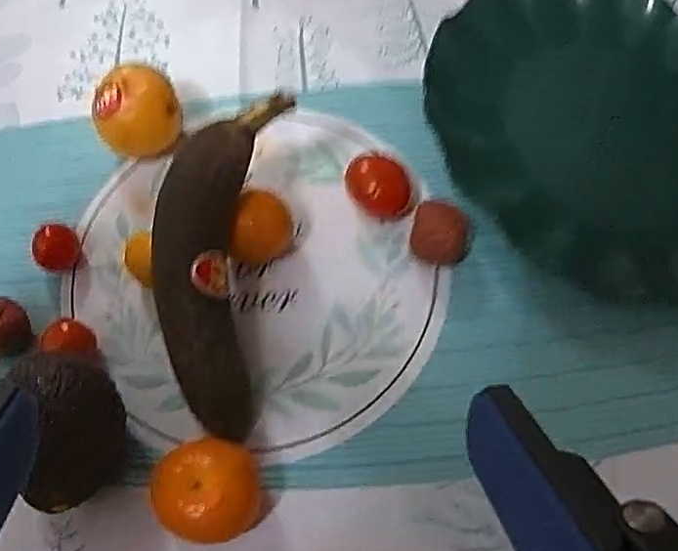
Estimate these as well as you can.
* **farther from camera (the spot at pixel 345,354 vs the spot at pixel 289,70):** the spot at pixel 289,70
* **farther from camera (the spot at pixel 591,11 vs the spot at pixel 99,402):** the spot at pixel 591,11
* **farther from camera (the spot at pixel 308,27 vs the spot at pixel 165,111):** the spot at pixel 308,27
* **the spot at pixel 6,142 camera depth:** 35.1 centimetres
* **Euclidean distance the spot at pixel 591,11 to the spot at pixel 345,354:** 28.5 centimetres
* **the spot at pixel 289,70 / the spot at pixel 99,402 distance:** 23.7 centimetres
